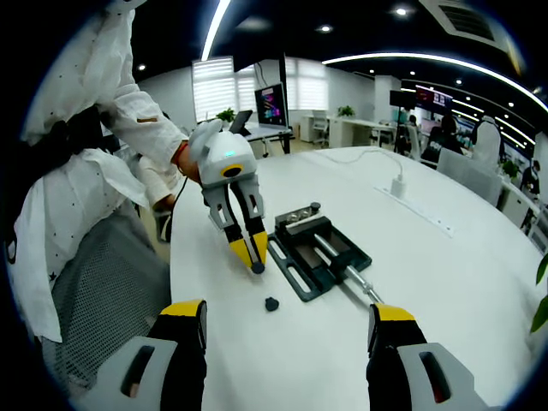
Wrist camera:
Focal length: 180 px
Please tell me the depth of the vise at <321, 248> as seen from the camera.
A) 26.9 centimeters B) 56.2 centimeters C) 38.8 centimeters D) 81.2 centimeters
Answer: A
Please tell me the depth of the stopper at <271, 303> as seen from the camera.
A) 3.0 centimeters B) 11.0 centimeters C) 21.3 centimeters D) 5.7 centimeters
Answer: C
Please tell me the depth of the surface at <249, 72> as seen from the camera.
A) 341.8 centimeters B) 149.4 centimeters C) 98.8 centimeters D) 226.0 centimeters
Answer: A
